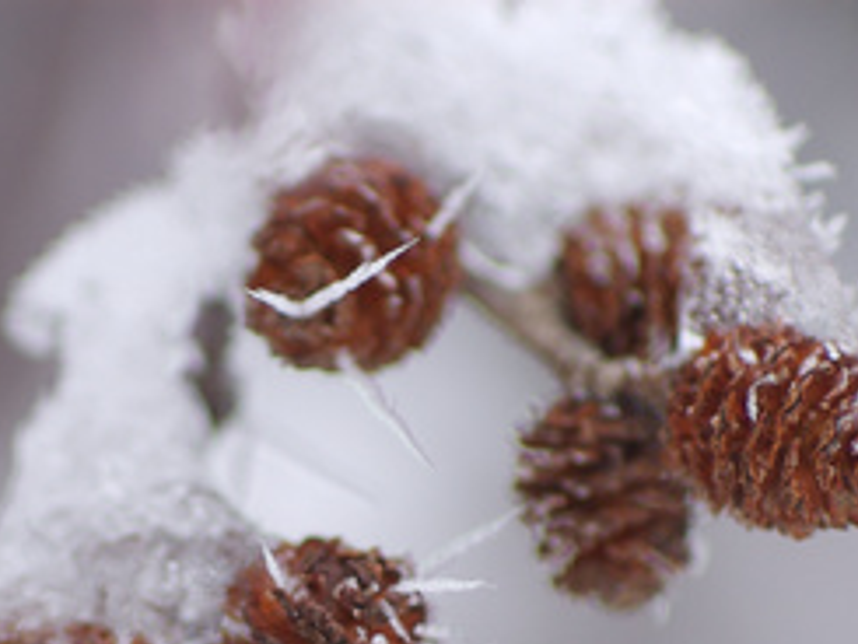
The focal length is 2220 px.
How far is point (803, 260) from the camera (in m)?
0.117
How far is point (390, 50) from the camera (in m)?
0.128
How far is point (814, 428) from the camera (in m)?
0.104
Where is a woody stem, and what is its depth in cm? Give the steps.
Position in the image: (562, 341)
Edges: (467, 281), (663, 404)
Size in the image = √((663 − 467)² + (404 − 281)²) = 231 px
Real size ≈ 1.3 cm
Distance from the camera = focal length × real size / size in the image = 2220 × 1.3 / 231 = 12.5 cm
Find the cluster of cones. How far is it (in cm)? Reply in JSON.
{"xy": [597, 439], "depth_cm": 11.7}
